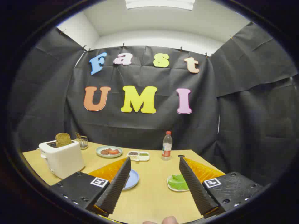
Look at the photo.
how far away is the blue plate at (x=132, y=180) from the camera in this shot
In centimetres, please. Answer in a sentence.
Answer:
The depth is 33.1 cm.
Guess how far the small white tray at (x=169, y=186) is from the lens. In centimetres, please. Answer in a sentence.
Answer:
The depth is 27.6 cm.
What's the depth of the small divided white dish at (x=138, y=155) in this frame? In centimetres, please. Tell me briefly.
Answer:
Roughly 64.8 cm from the viewpoint.
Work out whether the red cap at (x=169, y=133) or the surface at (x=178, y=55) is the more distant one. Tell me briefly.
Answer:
the surface at (x=178, y=55)
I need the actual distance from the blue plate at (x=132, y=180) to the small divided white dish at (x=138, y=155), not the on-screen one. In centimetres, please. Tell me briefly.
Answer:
Best guess: 31.8 cm.
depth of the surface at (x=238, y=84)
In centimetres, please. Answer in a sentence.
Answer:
It's roughly 64.7 cm from the lens.
